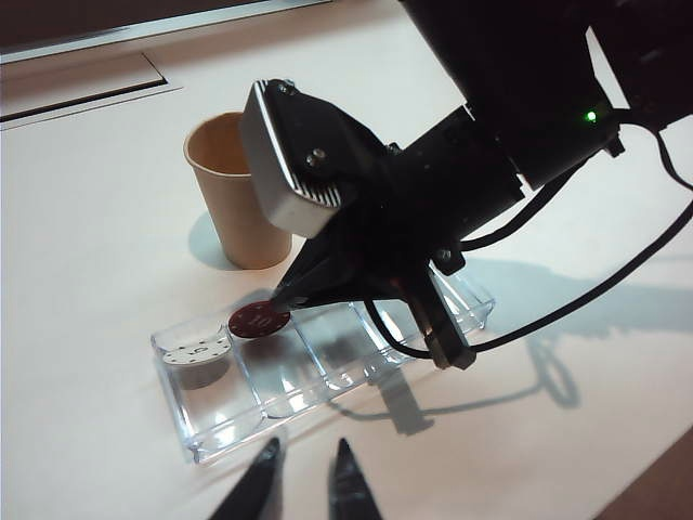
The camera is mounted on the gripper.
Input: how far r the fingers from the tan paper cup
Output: 9.1 inches.
